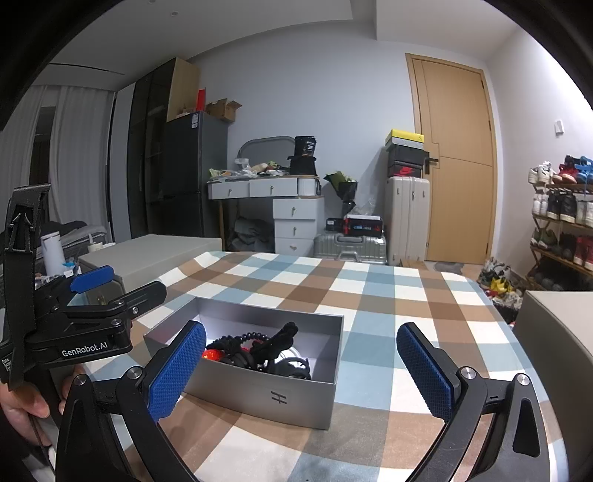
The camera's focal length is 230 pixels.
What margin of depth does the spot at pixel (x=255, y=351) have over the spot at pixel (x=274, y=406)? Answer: Approximately 1.5 in.
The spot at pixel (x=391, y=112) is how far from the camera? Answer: I'd say 66.1 in.
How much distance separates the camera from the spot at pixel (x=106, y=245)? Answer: Roughly 28.4 in.
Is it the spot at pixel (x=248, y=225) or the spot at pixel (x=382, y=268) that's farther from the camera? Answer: the spot at pixel (x=248, y=225)
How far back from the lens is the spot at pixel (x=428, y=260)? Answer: Estimated at 78.6 in.
